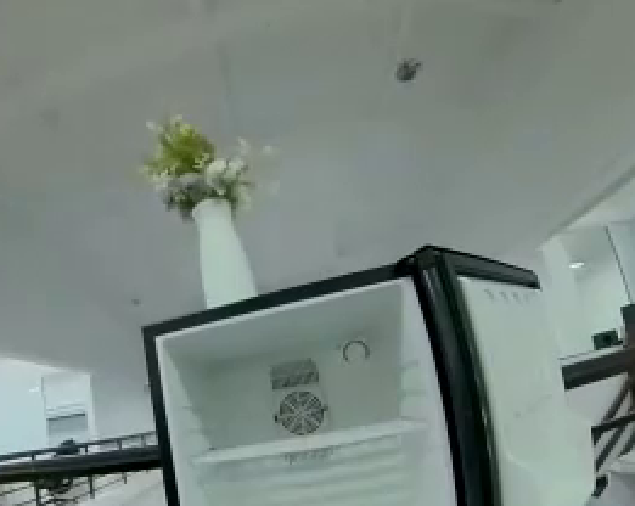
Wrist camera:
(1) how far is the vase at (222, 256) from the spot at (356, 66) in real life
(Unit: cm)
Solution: 252.8 centimetres
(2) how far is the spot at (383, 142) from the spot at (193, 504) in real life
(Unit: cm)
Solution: 326.9 centimetres
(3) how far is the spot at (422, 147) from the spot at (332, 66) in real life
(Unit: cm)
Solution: 111.6 centimetres
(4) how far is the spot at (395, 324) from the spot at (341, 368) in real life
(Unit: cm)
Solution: 14.9 centimetres
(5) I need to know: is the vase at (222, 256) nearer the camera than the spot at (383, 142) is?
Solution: yes
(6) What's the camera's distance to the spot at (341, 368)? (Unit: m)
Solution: 0.659 metres
